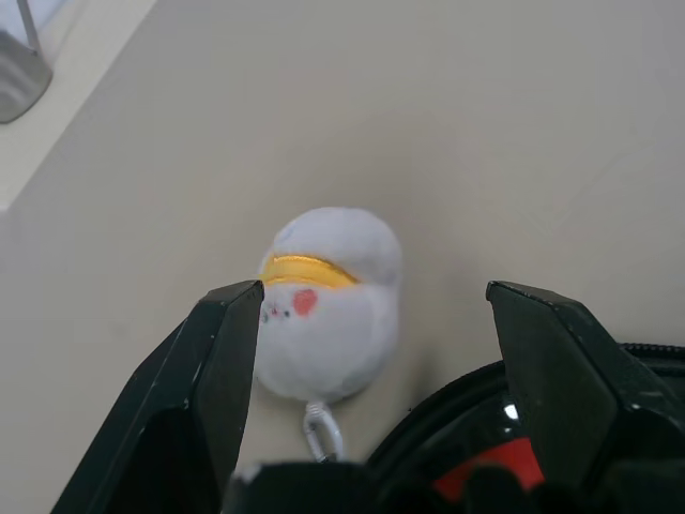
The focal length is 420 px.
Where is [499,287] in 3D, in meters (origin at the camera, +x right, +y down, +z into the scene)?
(0.040, 0.007, 0.107)

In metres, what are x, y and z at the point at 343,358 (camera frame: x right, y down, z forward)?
(0.000, 0.032, 0.136)

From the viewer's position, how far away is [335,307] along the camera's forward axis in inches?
5.36

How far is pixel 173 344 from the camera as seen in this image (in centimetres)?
6.9

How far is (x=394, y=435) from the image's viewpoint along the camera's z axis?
0.423 feet

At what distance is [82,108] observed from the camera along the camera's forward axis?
35.5 cm

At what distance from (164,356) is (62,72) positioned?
446 millimetres

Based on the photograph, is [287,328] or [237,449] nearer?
[237,449]

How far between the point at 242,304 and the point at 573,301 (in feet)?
0.210

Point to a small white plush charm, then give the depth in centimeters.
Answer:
(326, 305), 13.6 centimeters

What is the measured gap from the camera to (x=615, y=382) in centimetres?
6.1

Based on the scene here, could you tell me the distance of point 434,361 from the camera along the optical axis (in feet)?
0.445

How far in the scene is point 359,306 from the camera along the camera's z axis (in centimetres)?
13.8

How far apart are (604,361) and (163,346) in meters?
0.069

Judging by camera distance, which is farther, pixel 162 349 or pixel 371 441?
pixel 371 441

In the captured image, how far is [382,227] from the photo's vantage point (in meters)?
0.150

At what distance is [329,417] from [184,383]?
88 millimetres
